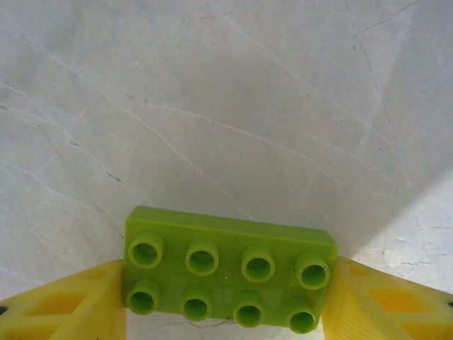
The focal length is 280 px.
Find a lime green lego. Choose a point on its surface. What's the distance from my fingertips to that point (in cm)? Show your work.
Where the fingertips would meet: pixel (224, 276), depth: about 9.3 cm
Lime green lego: pixel (199, 267), depth: about 8.1 cm
Forward = object depth - fingertip depth = 8.1 - 9.3 = -1.2 cm
Right of the fingertips: about -0.8 cm
Down from the fingertips: about -0.7 cm
Distance = sqrt(forward^2 + right^2 + down^2) = sqrt((-1.2)^2 + (-0.8)^2 + (-0.7)^2) = 1.6 cm
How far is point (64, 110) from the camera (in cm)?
8.2
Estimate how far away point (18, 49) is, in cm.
7.8
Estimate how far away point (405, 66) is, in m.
0.078
